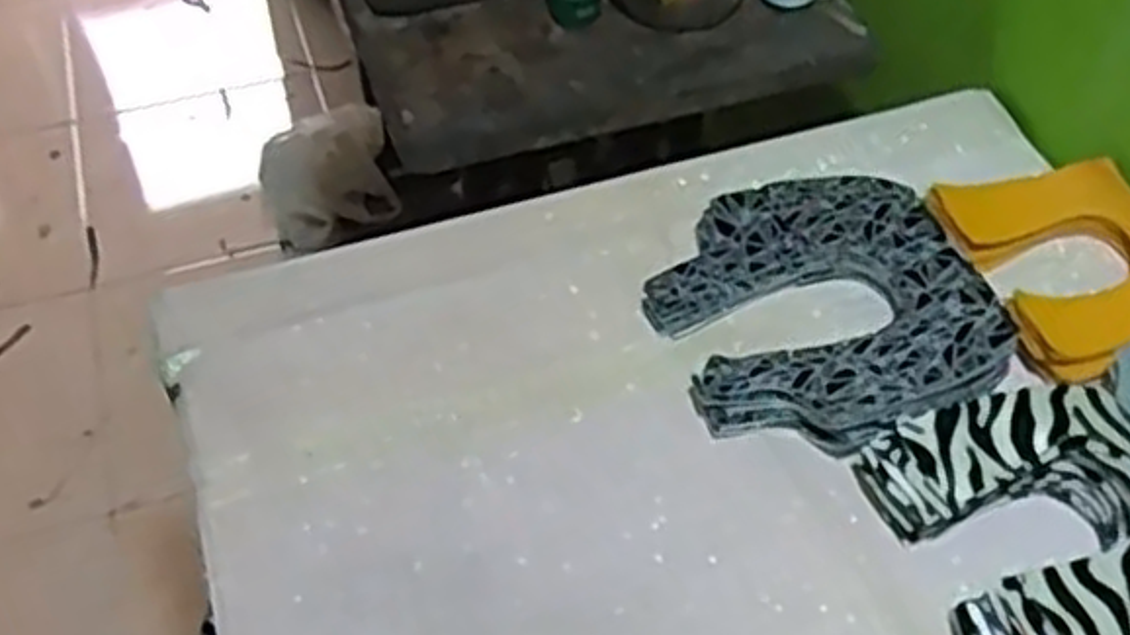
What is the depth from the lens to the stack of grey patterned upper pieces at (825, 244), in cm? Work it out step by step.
Opposite edges: (645, 314), (1011, 317)
Actual size parallel to the image plane ≈ 22.4 cm
Size in the image = √((1011 - 645)² + (317 - 314)²) = 366 px
Focal length ≈ 1250 px
Distance from the camera = focal length × actual size / size in the image = 1250 × 22.4 / 366 = 76.5 cm
